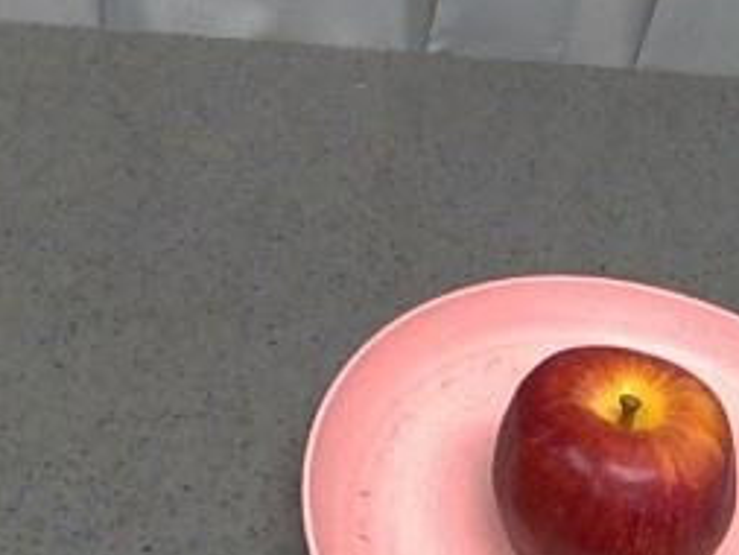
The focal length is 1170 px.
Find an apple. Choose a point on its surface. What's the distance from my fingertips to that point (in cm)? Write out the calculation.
Where the fingertips would meet: at (417, 339), depth ~ 10.2 cm
Apple: at (614, 445), depth ~ 35.9 cm
Ahead = object depth - fingertip depth = 35.9 - 10.2 = 25.7 cm
Right of the fingertips ~ 8.7 cm
Down from the fingertips ~ 7.9 cm
Total distance = sqrt(ahead**2 + right**2 + down**2) = sqrt(25.7**2 + 8.7**2 + 7.9**2) = 28.3 cm
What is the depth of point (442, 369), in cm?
46.5
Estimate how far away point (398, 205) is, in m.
0.581
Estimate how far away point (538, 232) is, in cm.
57.0
